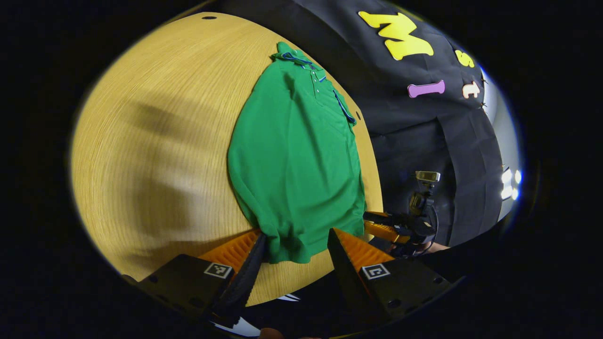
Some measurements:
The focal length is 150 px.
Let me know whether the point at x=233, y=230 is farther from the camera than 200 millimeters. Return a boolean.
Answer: False
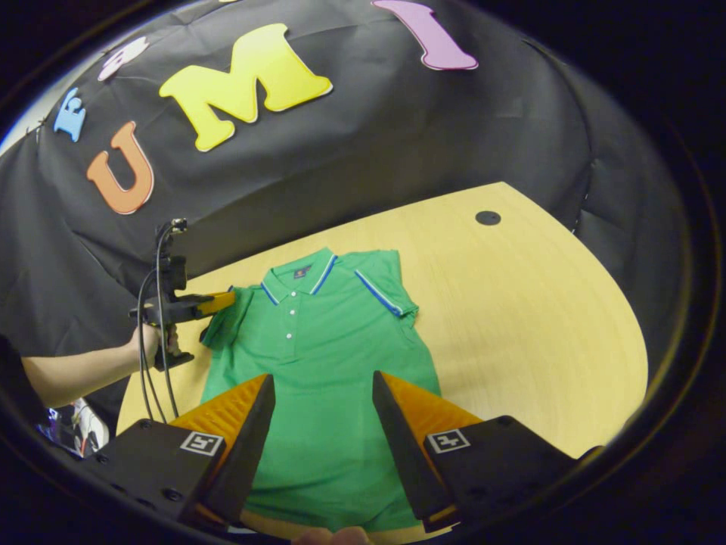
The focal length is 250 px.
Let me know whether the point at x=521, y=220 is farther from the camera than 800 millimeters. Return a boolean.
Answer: False
